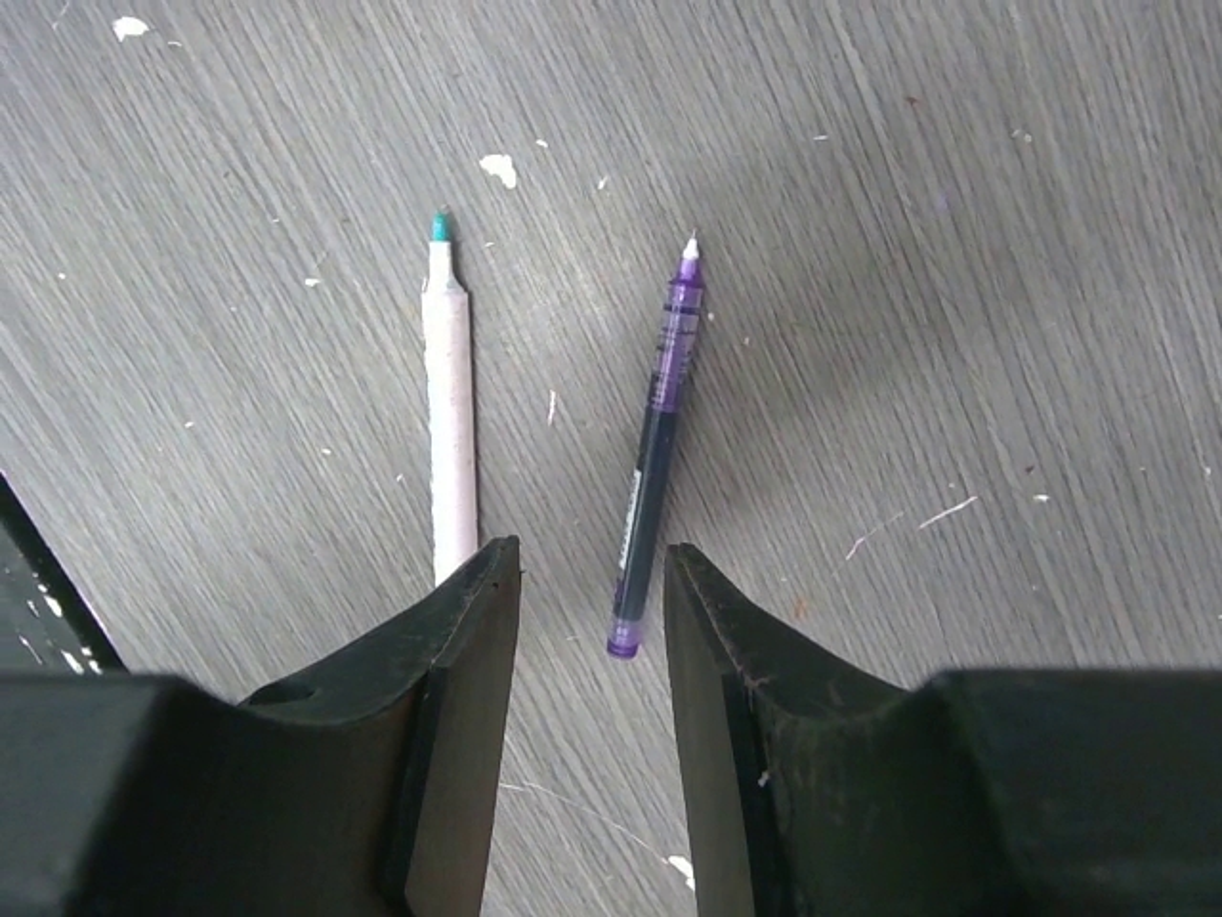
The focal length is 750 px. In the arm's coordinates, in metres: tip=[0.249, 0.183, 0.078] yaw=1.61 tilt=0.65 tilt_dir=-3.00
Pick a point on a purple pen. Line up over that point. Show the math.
Purple pen: at (680, 323)
Where the gripper would land: (613, 474)
Error right in the image ~ 0.019 m
Error up in the image ~ 0.042 m
Image right, in the arm's axes = (cos(yaw), sin(yaw)) = (cos(1.61), sin(1.61)) = (-0.039, 0.999)
Image up, in the arm's axes = (-sin(yaw), cos(yaw)) = (-0.999, -0.039)
Move = error right * image right + error up * image up = 0.019 * (-0.039, 0.999) + 0.042 * (-0.999, -0.039) = (-0.043, 0.017) m
Goal = tip + move = (0.249, 0.183) + (-0.043, 0.017) = (0.206, 0.200) m
Length of the move = sqrt((-0.043)**2 + 0.017**2) = 0.046 m
Lined up already (within 0.02 m)? 0.046 >= 0.02, so no
